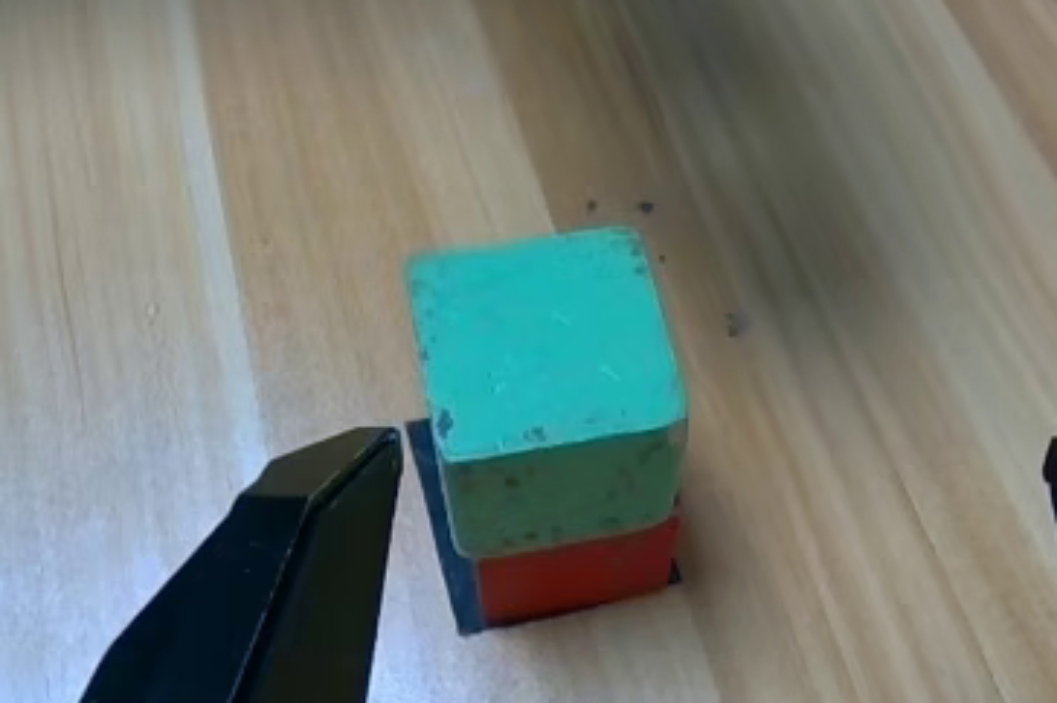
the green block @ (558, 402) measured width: 4.1 cm
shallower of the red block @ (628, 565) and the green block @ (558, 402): the green block
